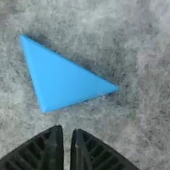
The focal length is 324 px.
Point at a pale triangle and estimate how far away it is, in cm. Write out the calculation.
Position in the image: (63, 82)
Opposite edges: (41, 111), (69, 61)
Span in pixels = sqrt((69 - 41)**2 + (111 - 61)**2) = 57 px
Actual span ~ 2.4 cm
Distance from the camera = focal length * actual span / span in pixels = 324 * 2.4 / 57 = 13.6 cm
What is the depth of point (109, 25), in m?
0.142
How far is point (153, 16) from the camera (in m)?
0.142
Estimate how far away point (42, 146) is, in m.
0.120
